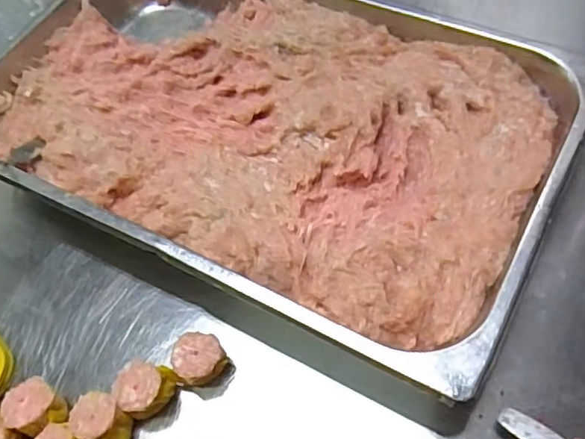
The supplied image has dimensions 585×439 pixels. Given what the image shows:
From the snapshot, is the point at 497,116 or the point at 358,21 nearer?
the point at 497,116

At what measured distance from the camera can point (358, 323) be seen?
0.396 meters

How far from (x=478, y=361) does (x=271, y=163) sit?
0.798 feet

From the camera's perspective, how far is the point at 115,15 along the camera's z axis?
2.171 ft

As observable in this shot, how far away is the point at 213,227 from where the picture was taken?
451mm

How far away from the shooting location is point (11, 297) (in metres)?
0.505

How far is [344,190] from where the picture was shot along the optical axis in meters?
0.473

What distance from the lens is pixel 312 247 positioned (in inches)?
16.86

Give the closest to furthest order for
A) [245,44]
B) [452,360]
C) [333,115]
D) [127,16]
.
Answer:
[452,360] < [333,115] < [245,44] < [127,16]

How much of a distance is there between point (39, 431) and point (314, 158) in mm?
296

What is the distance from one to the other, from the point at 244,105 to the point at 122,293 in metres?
0.207

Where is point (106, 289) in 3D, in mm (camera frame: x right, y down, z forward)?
(-160, 60, 495)

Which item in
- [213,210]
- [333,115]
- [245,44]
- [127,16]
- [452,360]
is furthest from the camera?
[127,16]

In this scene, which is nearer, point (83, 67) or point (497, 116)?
point (497, 116)

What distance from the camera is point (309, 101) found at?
0.521 m

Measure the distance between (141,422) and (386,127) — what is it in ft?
1.064

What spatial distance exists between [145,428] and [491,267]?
0.282 metres

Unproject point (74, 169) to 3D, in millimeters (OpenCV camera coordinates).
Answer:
(-186, -43, 501)

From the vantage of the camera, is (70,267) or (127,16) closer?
(70,267)

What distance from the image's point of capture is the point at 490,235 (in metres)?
0.408

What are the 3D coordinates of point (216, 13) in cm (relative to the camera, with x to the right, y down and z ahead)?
(-8.4, -23.1, 65.5)

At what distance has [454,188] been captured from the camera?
44.7 cm

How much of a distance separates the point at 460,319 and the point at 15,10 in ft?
2.125
